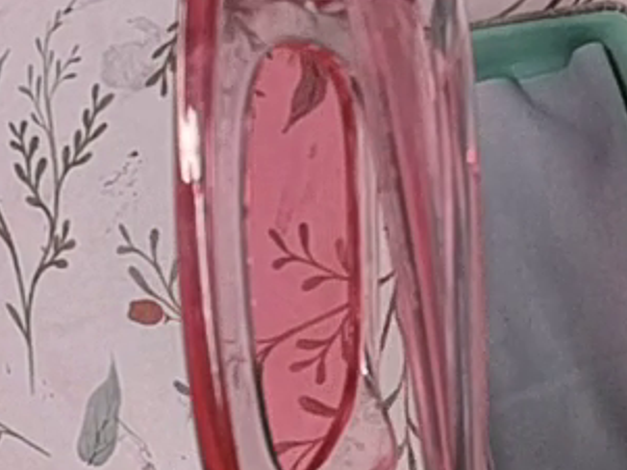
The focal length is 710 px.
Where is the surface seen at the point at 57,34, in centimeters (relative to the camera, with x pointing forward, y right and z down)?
(20.6, -8.1, -6.1)

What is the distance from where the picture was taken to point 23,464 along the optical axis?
0.625 ft

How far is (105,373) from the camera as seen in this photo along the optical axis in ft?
0.620

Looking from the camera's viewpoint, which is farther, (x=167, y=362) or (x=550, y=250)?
(x=167, y=362)

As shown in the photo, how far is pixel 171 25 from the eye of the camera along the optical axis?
0.198 meters

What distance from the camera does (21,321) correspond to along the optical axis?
196 mm

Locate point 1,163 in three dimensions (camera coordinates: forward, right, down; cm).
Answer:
(20.4, -9.6, -2.1)

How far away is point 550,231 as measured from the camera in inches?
6.47

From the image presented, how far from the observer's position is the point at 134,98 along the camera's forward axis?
7.79 inches

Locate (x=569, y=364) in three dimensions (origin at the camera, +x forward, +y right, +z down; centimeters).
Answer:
(16.0, 6.1, 3.2)

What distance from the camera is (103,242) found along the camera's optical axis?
194 millimetres

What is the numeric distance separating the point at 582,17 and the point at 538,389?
0.301ft

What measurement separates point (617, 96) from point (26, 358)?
176 mm

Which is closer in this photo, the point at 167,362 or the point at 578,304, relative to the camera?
the point at 578,304

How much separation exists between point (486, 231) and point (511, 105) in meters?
0.032

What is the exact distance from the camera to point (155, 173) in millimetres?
193

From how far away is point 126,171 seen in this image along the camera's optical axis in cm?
19.5

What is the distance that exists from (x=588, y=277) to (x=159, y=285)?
11.1cm

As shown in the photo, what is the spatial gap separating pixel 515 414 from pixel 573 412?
0.047 feet

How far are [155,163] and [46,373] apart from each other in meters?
0.068
